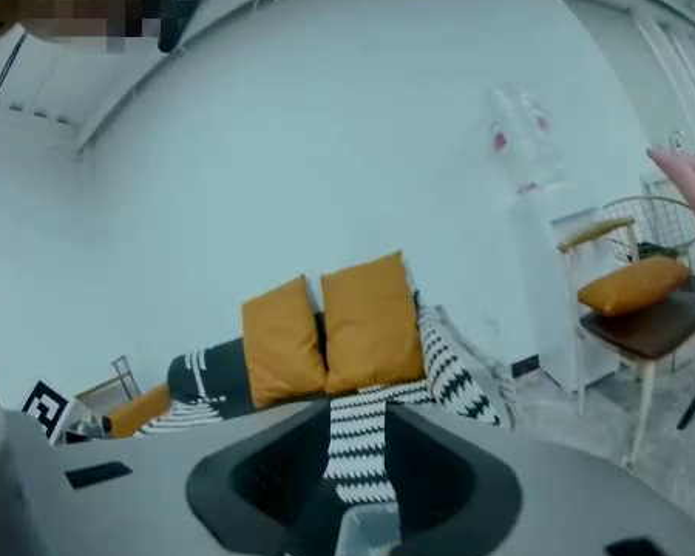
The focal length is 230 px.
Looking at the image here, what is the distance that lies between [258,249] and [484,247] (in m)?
1.09

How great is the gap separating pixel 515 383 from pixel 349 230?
1.12 m

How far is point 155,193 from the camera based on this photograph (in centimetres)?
126.2

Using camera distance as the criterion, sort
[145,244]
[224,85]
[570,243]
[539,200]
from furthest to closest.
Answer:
[145,244], [224,85], [539,200], [570,243]

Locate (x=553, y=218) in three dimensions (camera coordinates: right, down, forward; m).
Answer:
(0.736, -0.220, 0.649)

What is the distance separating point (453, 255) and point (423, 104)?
0.76m

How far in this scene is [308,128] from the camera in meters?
1.05

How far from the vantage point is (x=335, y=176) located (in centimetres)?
105.1

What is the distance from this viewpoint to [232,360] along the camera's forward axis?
110.3 cm

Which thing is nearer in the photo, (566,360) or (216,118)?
(566,360)

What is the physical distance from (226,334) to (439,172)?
4.574 ft

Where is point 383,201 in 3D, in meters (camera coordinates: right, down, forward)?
(0.164, -0.350, 1.024)

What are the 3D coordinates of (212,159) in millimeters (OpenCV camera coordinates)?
(-782, -683, 1163)

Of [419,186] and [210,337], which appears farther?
[210,337]

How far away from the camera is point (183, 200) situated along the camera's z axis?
3.997ft

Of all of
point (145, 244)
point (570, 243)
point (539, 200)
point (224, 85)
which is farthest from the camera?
point (145, 244)

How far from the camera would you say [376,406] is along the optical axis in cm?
62.9

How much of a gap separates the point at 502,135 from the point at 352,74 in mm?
801

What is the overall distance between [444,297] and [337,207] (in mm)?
644

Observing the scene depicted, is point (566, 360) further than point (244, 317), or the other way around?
point (244, 317)

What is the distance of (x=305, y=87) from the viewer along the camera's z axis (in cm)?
103.5

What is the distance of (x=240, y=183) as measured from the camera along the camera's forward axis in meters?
1.14

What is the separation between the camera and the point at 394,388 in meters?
0.69
